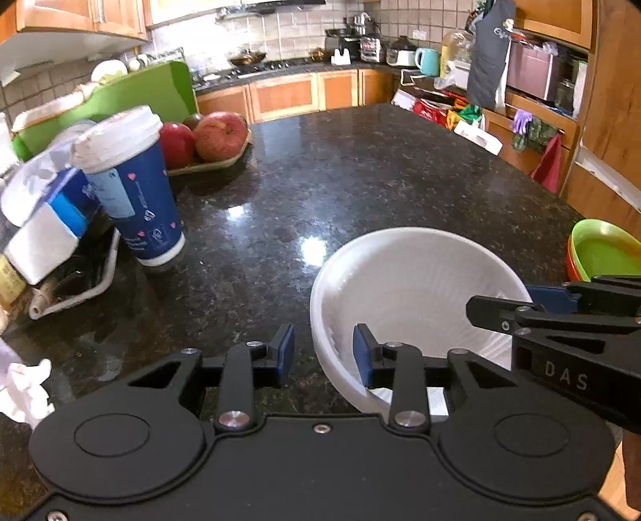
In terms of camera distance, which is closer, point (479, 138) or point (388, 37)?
point (479, 138)

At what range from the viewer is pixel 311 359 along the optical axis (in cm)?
20.6

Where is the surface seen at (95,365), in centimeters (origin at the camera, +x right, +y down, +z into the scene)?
(-20.1, 9.1, 19.4)

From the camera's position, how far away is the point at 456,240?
0.184 m

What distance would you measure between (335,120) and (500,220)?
0.414 meters

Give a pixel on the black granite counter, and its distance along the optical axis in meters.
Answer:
(320,180), 0.390 meters

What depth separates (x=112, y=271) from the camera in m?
0.253

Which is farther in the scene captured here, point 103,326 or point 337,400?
point 103,326

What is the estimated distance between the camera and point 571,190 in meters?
1.149

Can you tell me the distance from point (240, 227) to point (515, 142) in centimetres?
165.0

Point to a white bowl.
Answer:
(412,289)

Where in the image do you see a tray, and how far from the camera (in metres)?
[210, 165], 0.427 metres

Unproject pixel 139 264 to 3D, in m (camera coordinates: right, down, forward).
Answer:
(-0.203, 0.003, 0.285)

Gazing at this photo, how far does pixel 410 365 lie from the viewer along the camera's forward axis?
88 millimetres

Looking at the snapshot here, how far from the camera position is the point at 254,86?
220.4 centimetres

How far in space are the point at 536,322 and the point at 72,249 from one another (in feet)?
1.225

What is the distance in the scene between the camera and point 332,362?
0.128 m

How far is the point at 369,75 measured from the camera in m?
2.485

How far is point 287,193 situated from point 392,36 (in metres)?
3.018

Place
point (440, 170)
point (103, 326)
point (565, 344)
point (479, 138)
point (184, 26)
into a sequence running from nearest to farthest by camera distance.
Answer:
point (565, 344), point (103, 326), point (440, 170), point (479, 138), point (184, 26)

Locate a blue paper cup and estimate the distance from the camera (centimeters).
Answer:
(132, 188), 22.0 centimeters
